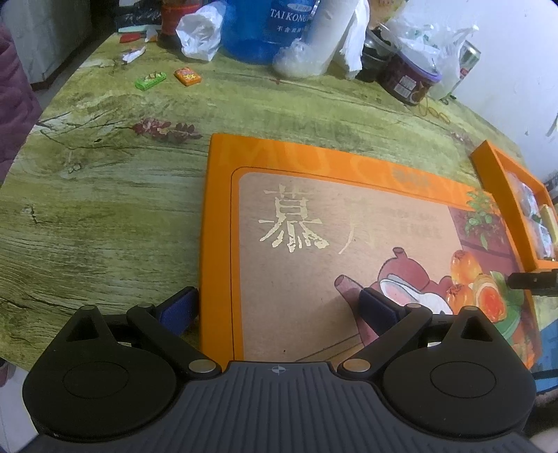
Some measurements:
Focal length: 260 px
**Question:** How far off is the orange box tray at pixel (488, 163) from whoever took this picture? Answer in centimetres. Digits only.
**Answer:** 34.5

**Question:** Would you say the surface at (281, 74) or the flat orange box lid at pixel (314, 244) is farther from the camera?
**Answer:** surface at (281, 74)

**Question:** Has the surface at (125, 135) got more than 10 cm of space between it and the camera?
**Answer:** Yes.

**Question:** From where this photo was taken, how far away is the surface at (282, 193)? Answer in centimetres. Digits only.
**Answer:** 16.3

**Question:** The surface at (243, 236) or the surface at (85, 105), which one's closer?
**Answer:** surface at (243, 236)

